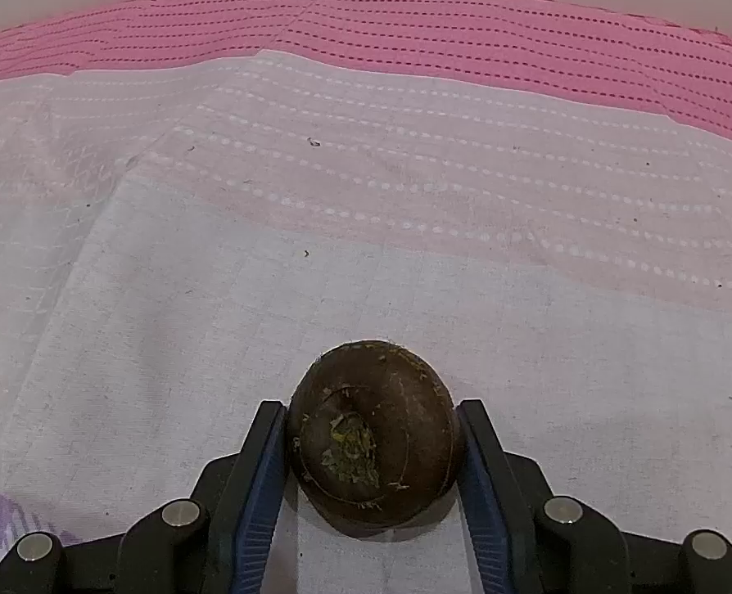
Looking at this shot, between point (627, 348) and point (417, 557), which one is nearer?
point (417, 557)

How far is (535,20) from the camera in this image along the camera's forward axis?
28.8cm

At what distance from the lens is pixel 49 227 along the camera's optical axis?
0.580 feet

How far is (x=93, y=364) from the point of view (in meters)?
0.133

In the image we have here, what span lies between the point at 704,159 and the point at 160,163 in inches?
9.64

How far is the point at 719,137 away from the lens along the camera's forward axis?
0.696 feet

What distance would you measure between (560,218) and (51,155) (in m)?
0.236

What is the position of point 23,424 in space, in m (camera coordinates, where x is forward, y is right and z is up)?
(0.122, -0.102, -0.038)

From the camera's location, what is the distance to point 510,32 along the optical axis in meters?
0.277

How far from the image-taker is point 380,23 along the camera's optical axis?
0.288 meters

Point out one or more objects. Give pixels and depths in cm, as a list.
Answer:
- pink-and-lilac checked cloth (457, 223): 16.9 cm

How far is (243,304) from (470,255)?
0.073 meters

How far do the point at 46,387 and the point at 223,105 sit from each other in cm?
14.3

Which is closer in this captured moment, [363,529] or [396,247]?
[363,529]

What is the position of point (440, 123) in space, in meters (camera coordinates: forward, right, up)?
(0.208, 0.032, 0.075)

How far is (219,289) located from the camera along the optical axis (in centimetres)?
15.1

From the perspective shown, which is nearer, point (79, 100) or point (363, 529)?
point (363, 529)

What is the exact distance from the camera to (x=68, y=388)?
0.421 feet
